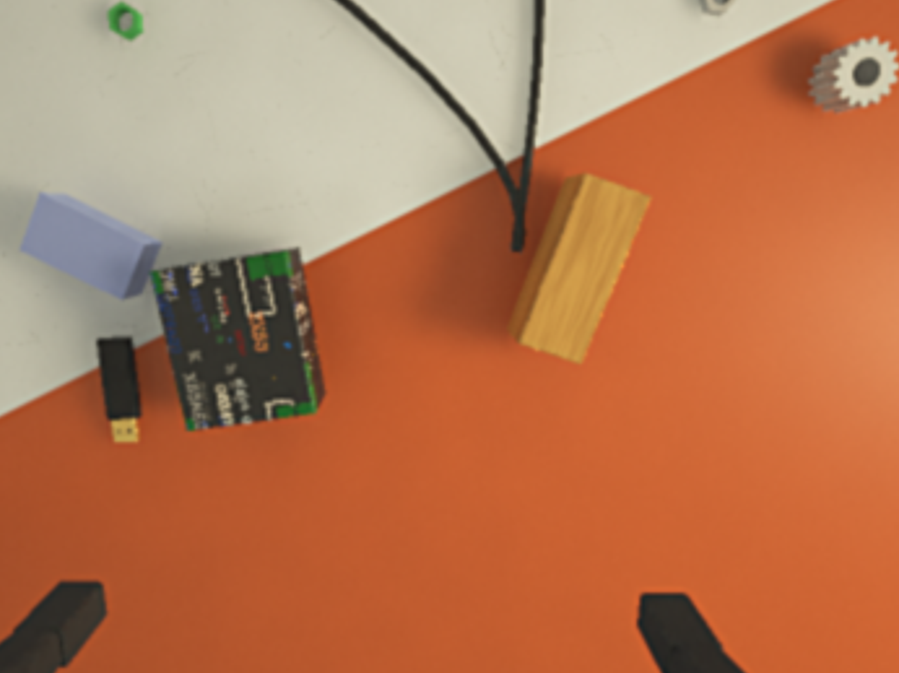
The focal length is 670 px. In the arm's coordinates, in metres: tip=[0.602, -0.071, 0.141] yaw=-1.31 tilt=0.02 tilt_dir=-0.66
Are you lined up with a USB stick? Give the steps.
USB stick: pixel (120, 385)
Going straight down, the gripper lands at: (394, 362)
Offset right in the image ≈ -0.136 m
Offset up in the image ≈ -0.009 m
Image right, in the arm's axes = (cos(yaw), sin(yaw)) = (cos(-1.31), sin(-1.31)) = (0.258, -0.966)
Image up, in the arm's axes = (-sin(yaw), cos(yaw)) = (0.966, 0.258)
Move = offset right · image right + offset up · image up = -0.136 · (0.258, -0.966) + (-0.009) · (0.966, 0.258) = (-0.044, 0.129) m
New position = tip + move = (0.602, -0.071) + (-0.044, 0.129) = (0.558, 0.058) m
Length of the move = √((-0.044)² + 0.129²) = 0.136 m
Lined up (within 0.02 m)? 0.136 ≥ 0.02, so no
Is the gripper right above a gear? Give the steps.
Gear: pixel (866, 74)
Going straight down, the gripper lands at: (394, 362)
Offset right in the image ≈ 0.205 m
Offset up in the image ≈ 0.129 m
Image right, in the arm's axes = (cos(yaw), sin(yaw)) = (cos(-1.31), sin(-1.31)) = (0.258, -0.966)
Image up, in the arm's axes = (-sin(yaw), cos(yaw)) = (0.966, 0.258)
Move = offset right · image right + offset up · image up = 0.205 · (0.258, -0.966) + 0.129 · (0.966, 0.258) = (0.178, -0.165) m
New position = tip + move = (0.602, -0.071) + (0.178, -0.165) = (0.780, -0.236) m
Length of the move = √(0.178² + (-0.165)²) = 0.243 m
Lined up (within 0.02 m)? 0.243 ≥ 0.02, so no
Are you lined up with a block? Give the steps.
Block: pixel (578, 266)
Going straight down, the gripper lands at: (394, 362)
Offset right in the image ≈ 0.080 m
Offset up in the image ≈ 0.050 m
Image right, in the arm's axes = (cos(yaw), sin(yaw)) = (cos(-1.31), sin(-1.31)) = (0.258, -0.966)
Image up, in the arm's axes = (-sin(yaw), cos(yaw)) = (0.966, 0.258)
Move = offset right · image right + offset up · image up = 0.080 · (0.258, -0.966) + 0.050 · (0.966, 0.258) = (0.069, -0.064) m
New position = tip + move = (0.602, -0.071) + (0.069, -0.064) = (0.671, -0.135) m
Length of the move = √(0.069² + (-0.064)²) = 0.094 m
Lined up (within 0.02 m)? 0.094 ≥ 0.02, so no
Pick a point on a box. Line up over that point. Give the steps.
Box: pixel (240, 339)
Going straight down, the gripper lands at: (394, 362)
Offset right in the image ≈ -0.067 m
Offset up in the image ≈ 0.019 m
Image right, in the arm's axes = (cos(yaw), sin(yaw)) = (cos(-1.31), sin(-1.31)) = (0.258, -0.966)
Image up, in the arm's axes = (-sin(yaw), cos(yaw)) = (0.966, 0.258)
Move = offset right · image right + offset up · image up = -0.067 · (0.258, -0.966) + 0.019 · (0.966, 0.258) = (0.001, 0.070) m
New position = tip + move = (0.602, -0.071) + (0.001, 0.070) = (0.603, -0.001) m
Length of the move = √(0.001² + 0.070²) = 0.070 m
Already lined up (within 0.02 m)? 0.070 ≥ 0.02, so no
